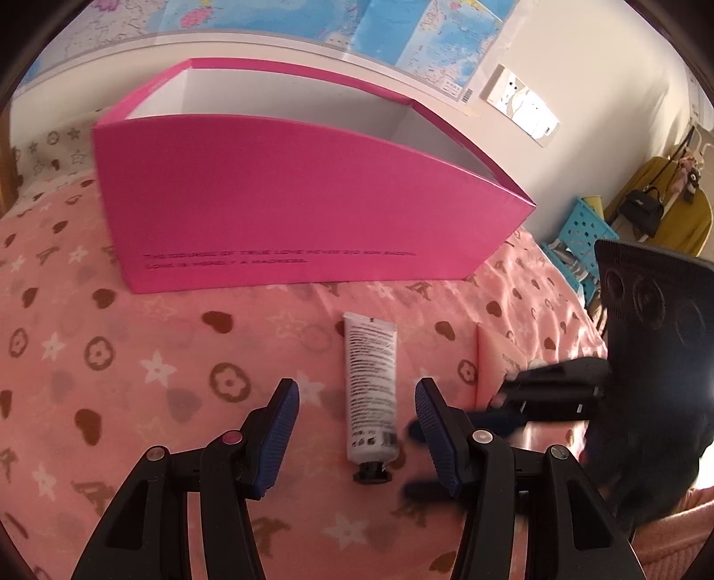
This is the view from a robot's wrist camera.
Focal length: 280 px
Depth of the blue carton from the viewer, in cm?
blue carton not found
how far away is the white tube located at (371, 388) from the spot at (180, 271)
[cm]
about 12.2cm
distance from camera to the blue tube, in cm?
can't see any blue tube
